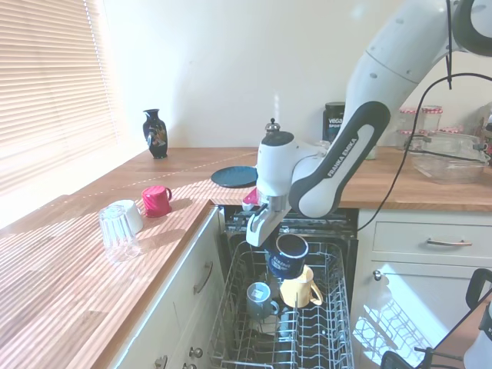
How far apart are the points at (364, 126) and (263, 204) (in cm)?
30.3
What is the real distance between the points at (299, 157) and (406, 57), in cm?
26.8
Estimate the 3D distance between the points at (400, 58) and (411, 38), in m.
0.029
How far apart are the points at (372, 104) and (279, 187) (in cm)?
26.7
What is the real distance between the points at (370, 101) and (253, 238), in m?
0.394
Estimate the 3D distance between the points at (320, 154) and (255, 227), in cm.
22.1
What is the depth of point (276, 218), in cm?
77.0
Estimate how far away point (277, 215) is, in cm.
76.9
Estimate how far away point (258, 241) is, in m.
0.721
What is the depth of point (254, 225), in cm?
70.2
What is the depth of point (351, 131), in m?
0.520
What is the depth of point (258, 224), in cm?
70.2
